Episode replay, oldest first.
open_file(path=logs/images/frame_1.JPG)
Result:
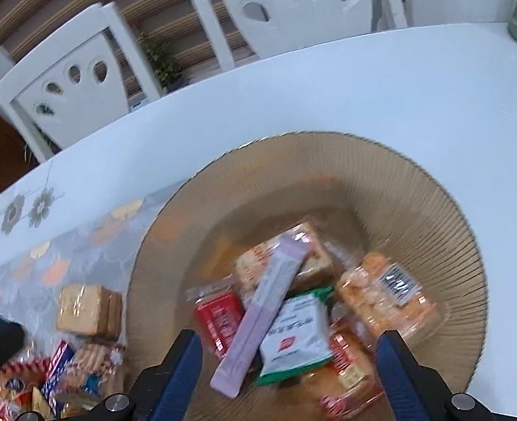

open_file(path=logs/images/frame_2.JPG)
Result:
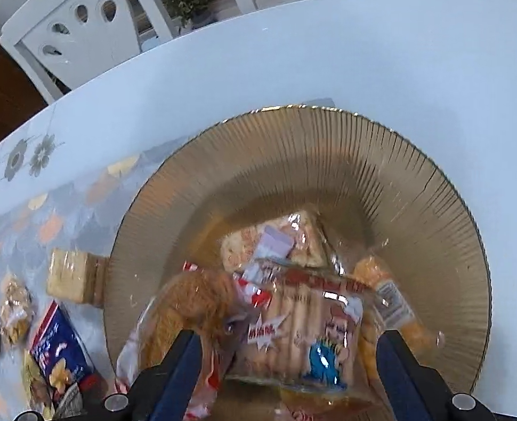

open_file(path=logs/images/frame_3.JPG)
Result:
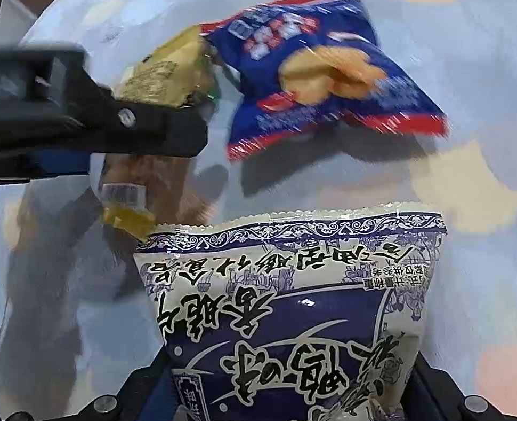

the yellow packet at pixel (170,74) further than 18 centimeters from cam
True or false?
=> false
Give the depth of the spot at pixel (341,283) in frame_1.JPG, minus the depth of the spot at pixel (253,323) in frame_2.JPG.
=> 5.7 centimeters
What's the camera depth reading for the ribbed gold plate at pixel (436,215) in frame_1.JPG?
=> 21.4 centimeters
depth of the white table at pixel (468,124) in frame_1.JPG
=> 32.0 centimeters
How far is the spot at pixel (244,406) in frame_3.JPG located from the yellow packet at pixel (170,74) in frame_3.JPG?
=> 11.7 centimeters
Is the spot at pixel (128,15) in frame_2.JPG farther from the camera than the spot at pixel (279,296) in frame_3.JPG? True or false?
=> true
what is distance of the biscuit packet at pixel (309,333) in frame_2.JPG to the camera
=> 17.6 centimeters
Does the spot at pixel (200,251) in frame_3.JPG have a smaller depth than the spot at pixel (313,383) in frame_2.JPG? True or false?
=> true
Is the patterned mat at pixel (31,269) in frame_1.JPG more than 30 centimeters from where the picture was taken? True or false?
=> true
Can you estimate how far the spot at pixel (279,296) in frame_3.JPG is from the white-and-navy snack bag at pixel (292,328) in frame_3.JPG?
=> 0.9 centimeters
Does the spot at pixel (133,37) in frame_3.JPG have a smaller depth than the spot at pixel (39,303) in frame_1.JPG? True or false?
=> true
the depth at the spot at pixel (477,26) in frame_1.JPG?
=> 40.2 centimeters
